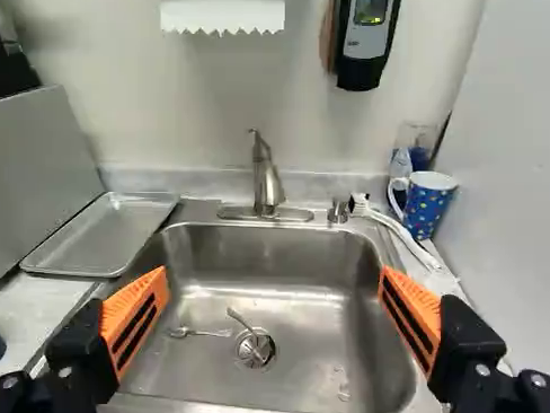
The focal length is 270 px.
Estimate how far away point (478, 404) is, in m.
0.090
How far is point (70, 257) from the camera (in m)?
0.564
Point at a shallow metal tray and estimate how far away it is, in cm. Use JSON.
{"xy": [100, 240], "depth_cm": 61.7}
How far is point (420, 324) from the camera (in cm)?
12.7
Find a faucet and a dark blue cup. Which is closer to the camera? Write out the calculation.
Faucet: at (266, 178), depth ≈ 44.6 cm
Dark blue cup: at (432, 189), depth ≈ 52.2 cm
Comparison: 44.6 < 52.2
Closer to the camera: faucet
